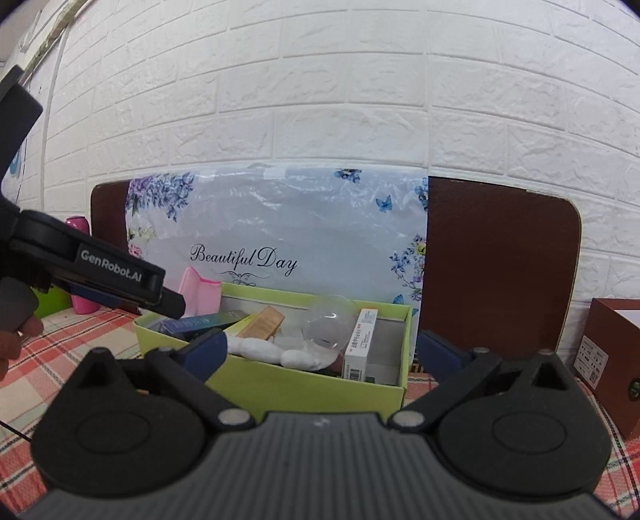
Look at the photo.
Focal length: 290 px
Q1. how far away is the point at <245, 273> from the camera in this shot
Use cm. Just the number.
A1. 40.2

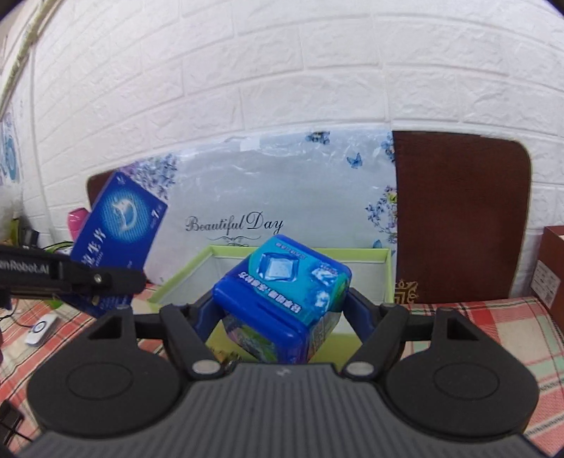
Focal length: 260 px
Q2. how far away is the point at <400, 22> from the camera in this shot
Use cm. Just the number.
A2. 24.0

